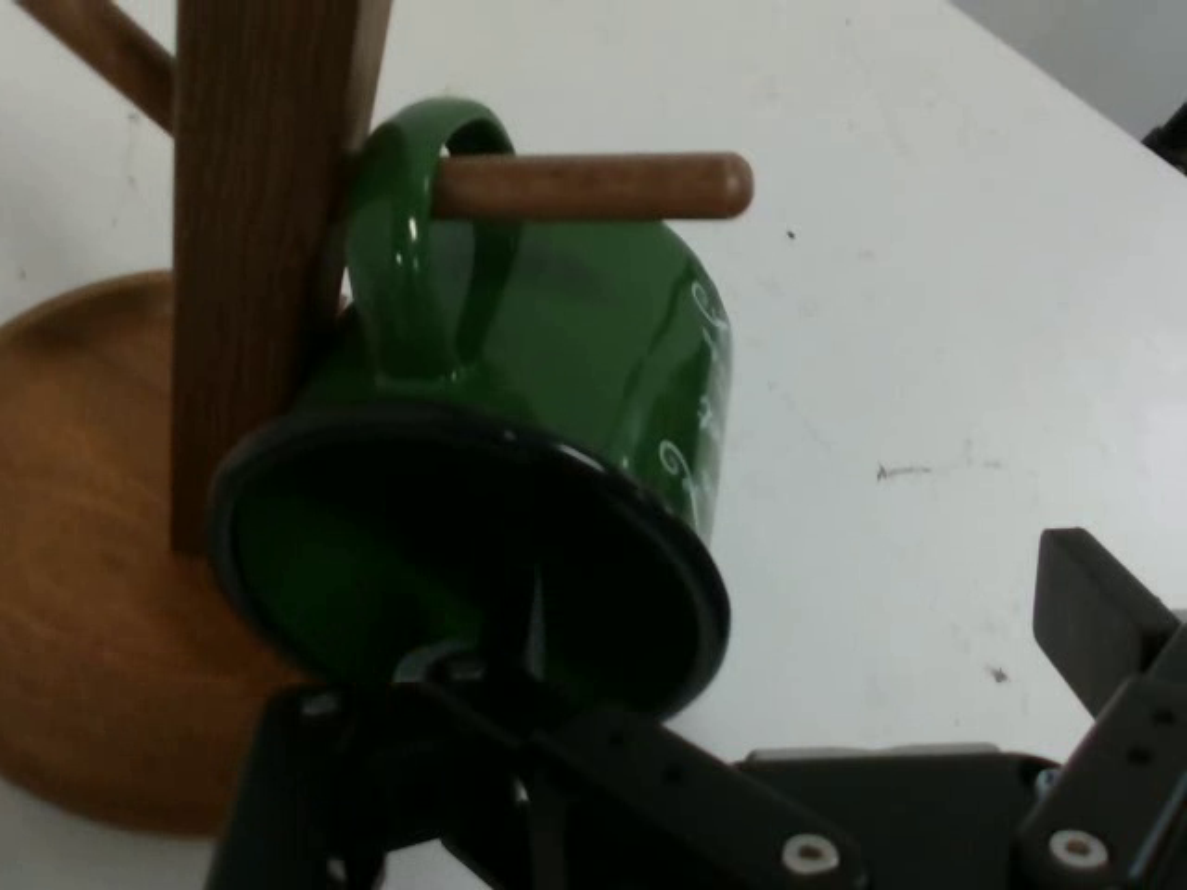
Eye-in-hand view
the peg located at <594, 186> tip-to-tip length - 4.6 centimetres
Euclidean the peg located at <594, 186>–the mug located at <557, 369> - 3.0 centimetres
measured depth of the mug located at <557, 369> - 17.4 centimetres
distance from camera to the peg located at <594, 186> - 15.8 centimetres
